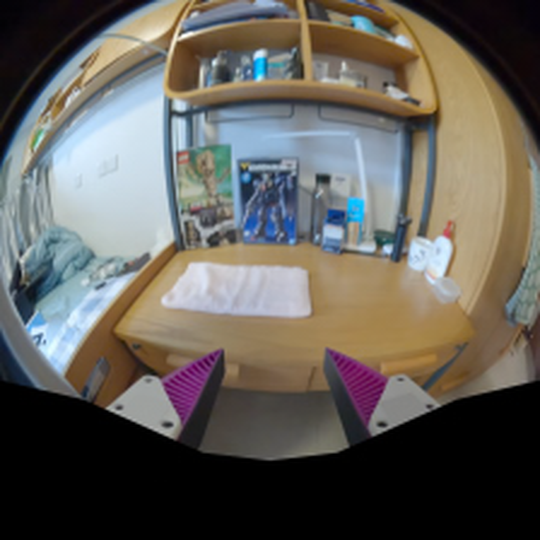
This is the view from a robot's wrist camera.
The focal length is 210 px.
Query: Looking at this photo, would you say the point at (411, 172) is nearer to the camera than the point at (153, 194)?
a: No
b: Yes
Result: b
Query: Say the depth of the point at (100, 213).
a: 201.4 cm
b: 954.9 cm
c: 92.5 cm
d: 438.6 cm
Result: c
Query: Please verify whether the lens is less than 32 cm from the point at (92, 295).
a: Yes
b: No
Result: b
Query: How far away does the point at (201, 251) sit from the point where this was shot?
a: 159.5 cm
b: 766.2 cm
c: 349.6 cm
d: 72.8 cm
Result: d
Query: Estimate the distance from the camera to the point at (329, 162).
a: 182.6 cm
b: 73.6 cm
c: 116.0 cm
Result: b
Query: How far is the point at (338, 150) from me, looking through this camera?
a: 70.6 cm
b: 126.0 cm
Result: a
